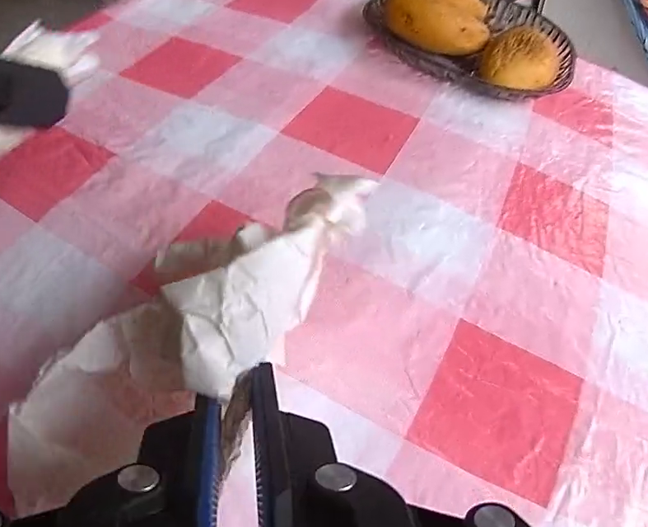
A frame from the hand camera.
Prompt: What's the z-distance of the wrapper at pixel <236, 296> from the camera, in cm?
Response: About 11.5 centimetres.

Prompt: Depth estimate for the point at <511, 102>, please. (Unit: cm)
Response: About 28.5 centimetres.

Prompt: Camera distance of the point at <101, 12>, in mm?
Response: About 314 millimetres.

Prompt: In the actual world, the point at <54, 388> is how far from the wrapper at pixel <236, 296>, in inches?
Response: About 2.6 inches.

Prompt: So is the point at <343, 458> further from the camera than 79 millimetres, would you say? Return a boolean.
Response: True

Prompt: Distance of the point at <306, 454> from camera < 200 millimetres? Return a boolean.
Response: True

